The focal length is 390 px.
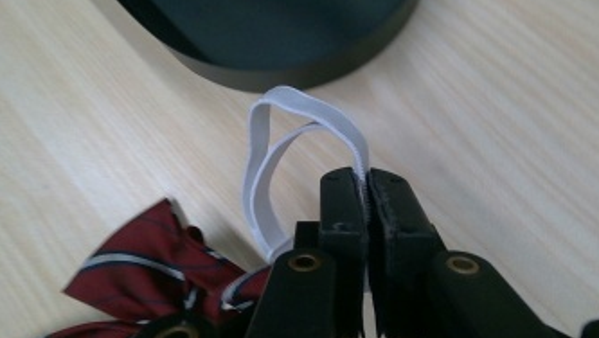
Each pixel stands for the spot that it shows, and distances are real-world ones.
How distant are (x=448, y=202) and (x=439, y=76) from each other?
60 mm

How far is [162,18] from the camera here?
20.5cm

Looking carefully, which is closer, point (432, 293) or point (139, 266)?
point (432, 293)

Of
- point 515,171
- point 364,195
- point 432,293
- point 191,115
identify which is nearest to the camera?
point 432,293

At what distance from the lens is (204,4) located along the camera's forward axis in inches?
7.97

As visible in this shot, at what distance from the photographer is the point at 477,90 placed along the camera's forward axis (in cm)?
17.9

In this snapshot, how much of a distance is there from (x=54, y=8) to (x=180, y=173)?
4.66 inches

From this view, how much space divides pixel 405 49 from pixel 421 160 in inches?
2.17

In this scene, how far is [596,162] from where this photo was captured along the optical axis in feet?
0.546

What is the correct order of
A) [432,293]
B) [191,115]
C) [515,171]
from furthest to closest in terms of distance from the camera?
1. [191,115]
2. [515,171]
3. [432,293]

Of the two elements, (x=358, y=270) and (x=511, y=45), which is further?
(x=511, y=45)

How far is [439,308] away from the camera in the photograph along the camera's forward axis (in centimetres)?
6.3

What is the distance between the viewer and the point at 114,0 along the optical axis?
0.696 ft

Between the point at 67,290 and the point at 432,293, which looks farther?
the point at 67,290

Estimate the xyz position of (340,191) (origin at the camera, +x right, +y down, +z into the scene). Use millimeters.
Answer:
(10, 5, 92)

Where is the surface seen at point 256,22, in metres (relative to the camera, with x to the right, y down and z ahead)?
(-0.021, -0.073, 0.197)

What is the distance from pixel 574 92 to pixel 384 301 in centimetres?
15.8

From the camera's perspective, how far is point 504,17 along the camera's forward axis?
0.182 meters

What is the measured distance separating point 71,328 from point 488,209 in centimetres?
19.2

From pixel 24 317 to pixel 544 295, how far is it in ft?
0.779

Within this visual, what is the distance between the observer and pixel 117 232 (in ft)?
0.601

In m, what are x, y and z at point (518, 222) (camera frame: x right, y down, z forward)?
(0.097, 0.024, 0.167)

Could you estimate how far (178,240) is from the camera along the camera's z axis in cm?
17.9
